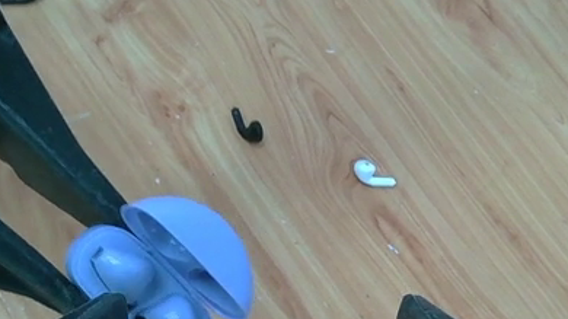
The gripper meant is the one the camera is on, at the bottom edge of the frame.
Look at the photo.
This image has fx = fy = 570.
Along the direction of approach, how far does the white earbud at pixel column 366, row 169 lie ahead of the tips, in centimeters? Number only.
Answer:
21.9
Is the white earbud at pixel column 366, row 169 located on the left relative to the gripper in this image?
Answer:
No
